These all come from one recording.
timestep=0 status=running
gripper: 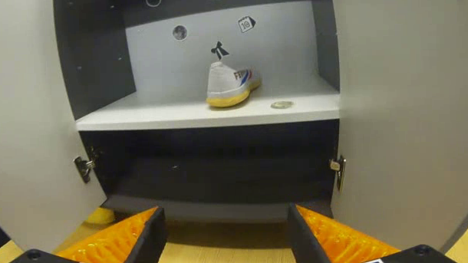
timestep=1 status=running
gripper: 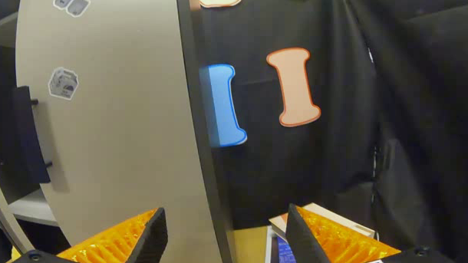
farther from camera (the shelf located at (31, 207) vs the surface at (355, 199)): surface at (355, 199)
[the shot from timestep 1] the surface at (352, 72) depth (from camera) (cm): 84.2
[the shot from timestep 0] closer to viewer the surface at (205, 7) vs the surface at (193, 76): surface at (205, 7)
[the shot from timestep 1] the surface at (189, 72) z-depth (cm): 28.1
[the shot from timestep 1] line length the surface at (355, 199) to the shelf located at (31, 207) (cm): 109.0
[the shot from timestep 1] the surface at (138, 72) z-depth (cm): 26.5
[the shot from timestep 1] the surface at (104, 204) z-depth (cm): 28.4
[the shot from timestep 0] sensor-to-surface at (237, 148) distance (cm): 64.7
